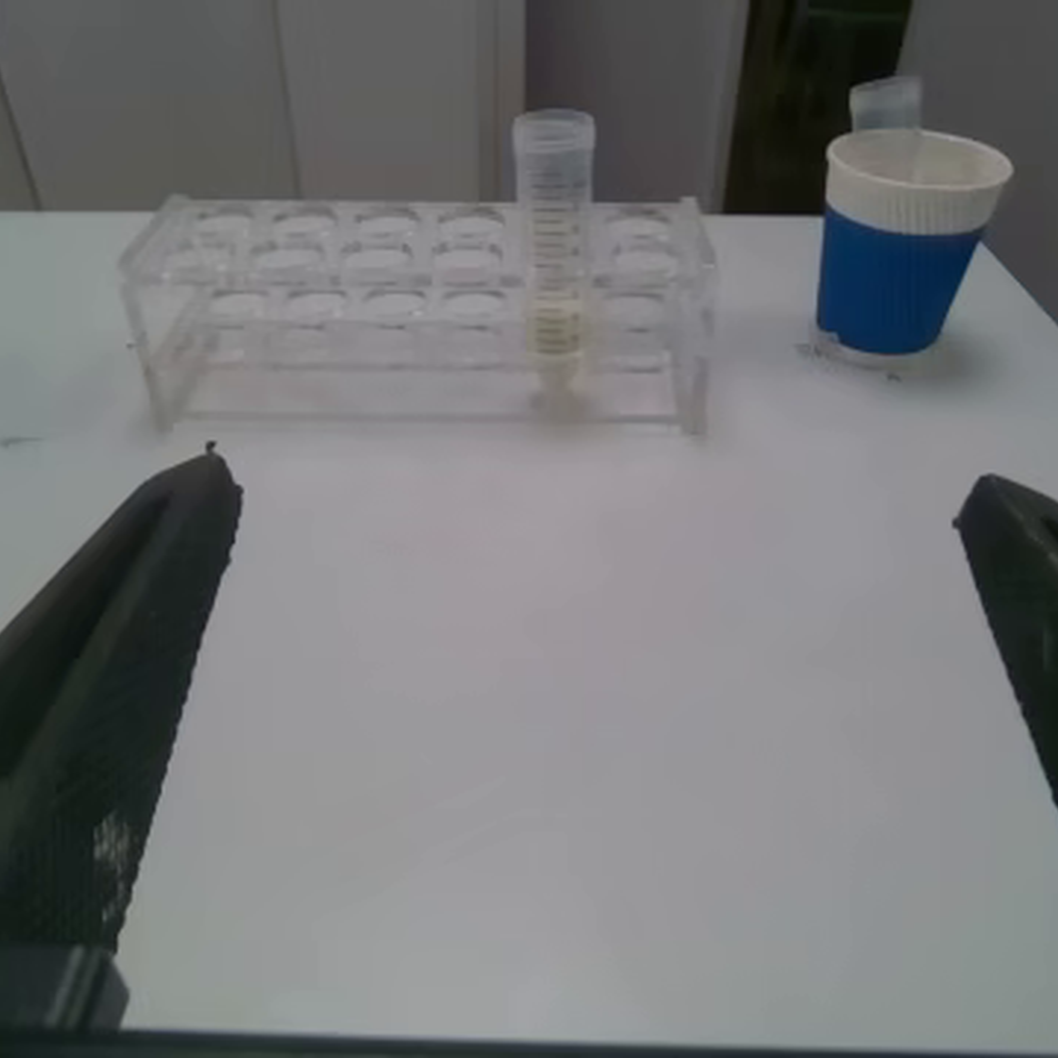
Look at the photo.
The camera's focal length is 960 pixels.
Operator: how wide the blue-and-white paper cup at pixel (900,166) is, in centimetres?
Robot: Around 6.3cm
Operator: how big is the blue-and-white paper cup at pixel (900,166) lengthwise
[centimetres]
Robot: Around 10.4cm
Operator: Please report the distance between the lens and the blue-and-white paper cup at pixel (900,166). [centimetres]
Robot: Around 43.2cm
